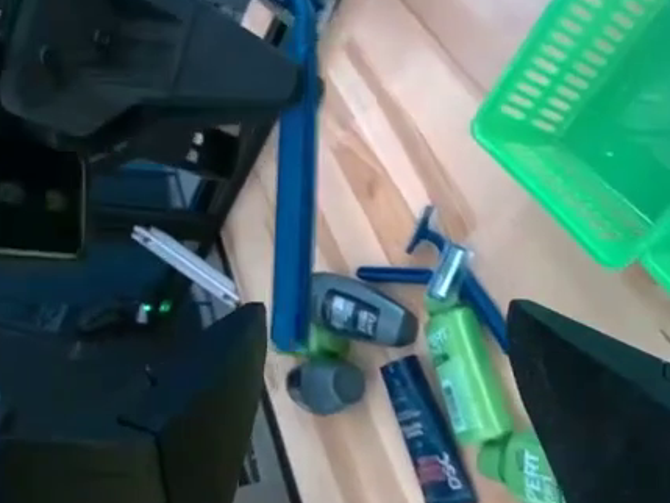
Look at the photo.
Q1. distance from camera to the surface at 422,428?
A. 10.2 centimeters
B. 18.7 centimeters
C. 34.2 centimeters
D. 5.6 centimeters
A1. C. 34.2 centimeters

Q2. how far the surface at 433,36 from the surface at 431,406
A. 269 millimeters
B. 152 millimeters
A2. A. 269 millimeters

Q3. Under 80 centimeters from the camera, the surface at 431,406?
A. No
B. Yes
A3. B. Yes

